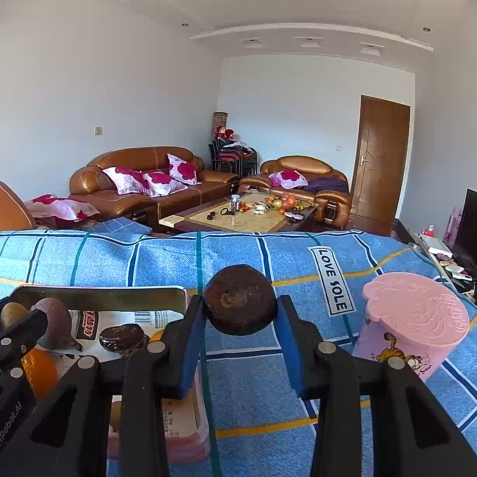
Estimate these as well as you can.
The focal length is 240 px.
[request] Reading the scene left to right like a line of text, which comes first, the dark brown fruit at [240, 300] or the pink cup at [415, 322]?
[A] the pink cup
[B] the dark brown fruit
[reply] B
[request] Swinging the camera right or left would put the pink cup at [415, 322] farther from the centre of view. Which is it?
[A] left
[B] right
[reply] A
